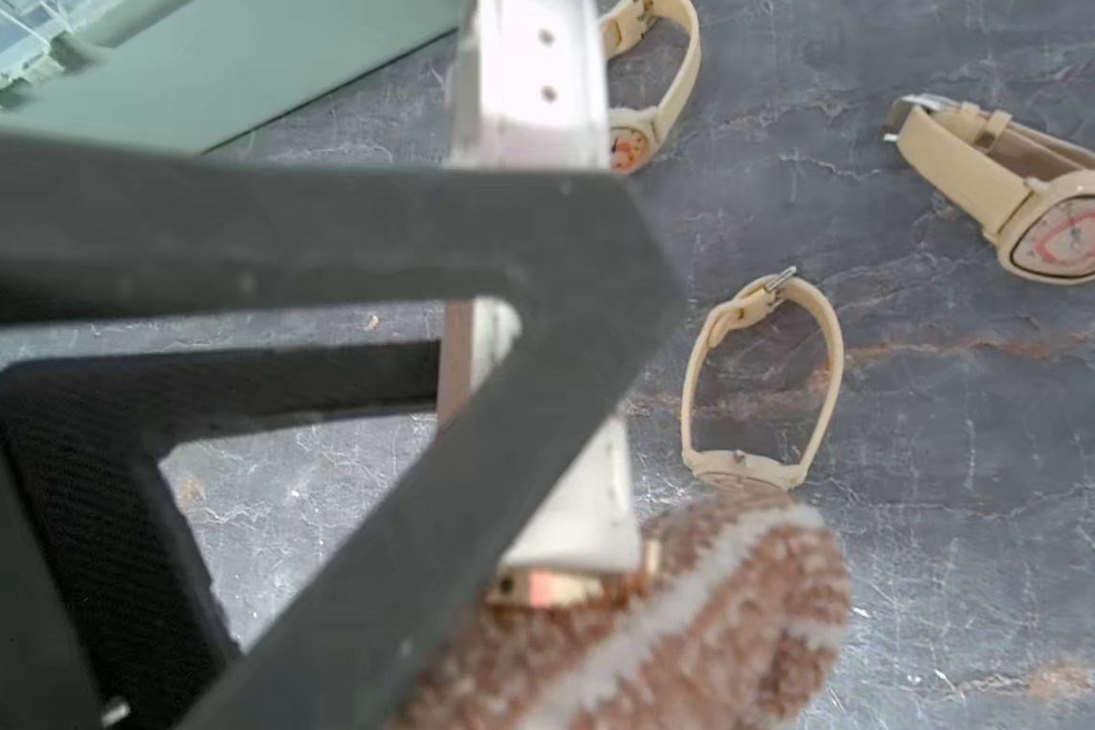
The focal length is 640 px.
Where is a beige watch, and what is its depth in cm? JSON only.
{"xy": [1066, 218], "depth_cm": 19.4}
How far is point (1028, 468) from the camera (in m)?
0.210
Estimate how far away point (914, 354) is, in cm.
22.7
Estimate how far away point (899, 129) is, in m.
0.237
